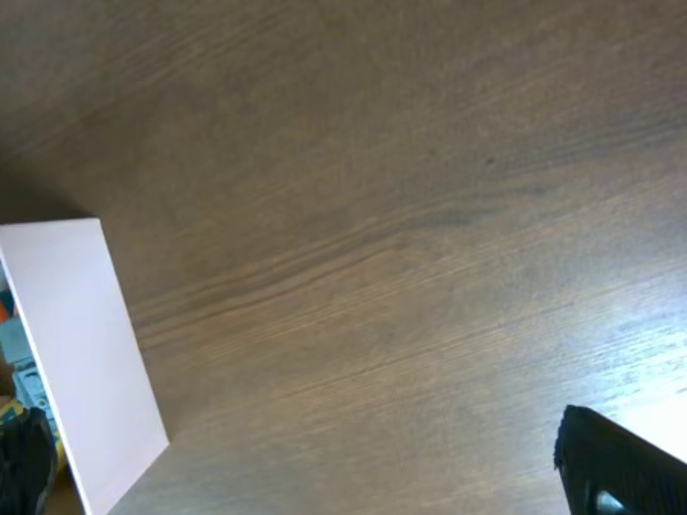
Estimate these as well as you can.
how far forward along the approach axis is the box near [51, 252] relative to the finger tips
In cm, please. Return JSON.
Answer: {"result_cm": 23.2}
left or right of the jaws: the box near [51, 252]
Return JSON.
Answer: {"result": "left"}
